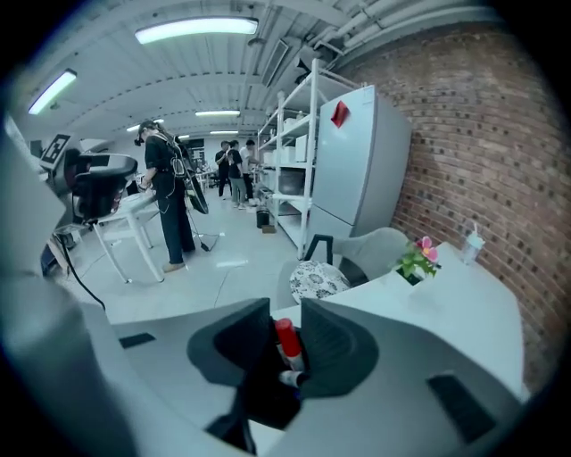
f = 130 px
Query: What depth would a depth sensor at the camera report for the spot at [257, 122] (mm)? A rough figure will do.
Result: 4106 mm
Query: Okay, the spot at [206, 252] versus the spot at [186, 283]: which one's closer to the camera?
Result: The spot at [186, 283]
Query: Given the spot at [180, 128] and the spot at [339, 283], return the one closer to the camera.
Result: The spot at [339, 283]
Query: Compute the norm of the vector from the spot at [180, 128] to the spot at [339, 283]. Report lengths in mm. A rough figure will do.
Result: 6555 mm
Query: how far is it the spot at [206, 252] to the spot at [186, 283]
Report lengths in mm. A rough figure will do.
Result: 522 mm
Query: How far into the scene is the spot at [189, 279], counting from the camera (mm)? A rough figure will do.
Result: 1144 mm
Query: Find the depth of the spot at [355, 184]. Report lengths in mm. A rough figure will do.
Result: 738 mm
